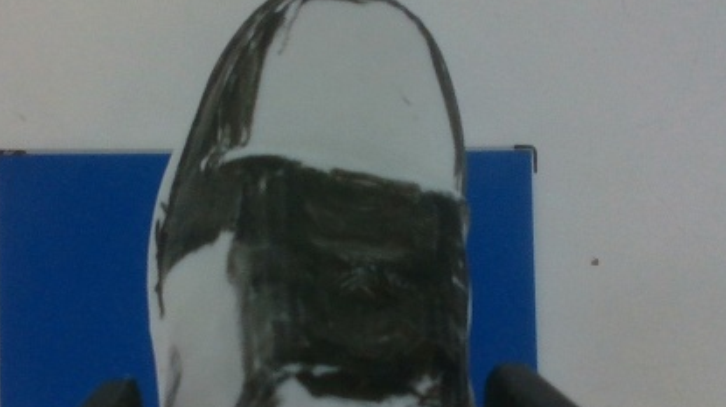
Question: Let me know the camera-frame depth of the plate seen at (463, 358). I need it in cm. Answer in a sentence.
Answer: I can't see the plate here.

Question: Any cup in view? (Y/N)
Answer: N

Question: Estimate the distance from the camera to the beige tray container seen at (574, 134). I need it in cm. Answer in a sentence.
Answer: I can't spot any beige tray container.

